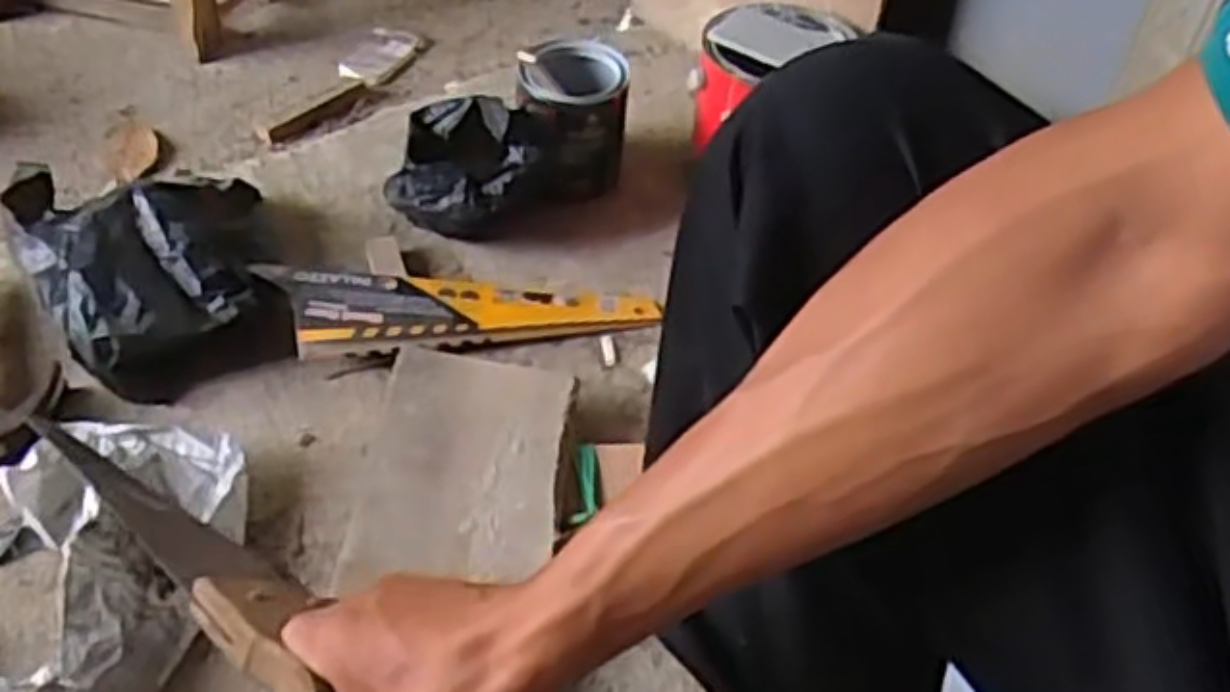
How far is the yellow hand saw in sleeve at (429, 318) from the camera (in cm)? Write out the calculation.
Opposite edges: (262, 279), (661, 308)
Physical size ≈ 34.7 cm
Apparent size = √((661 − 262)² + (308 − 279)²) = 400 px
Focal length ≈ 1140 px
Depth = focal length × physical size ÷ apparent size = 1140 × 34.7 ÷ 400 = 98.9 cm
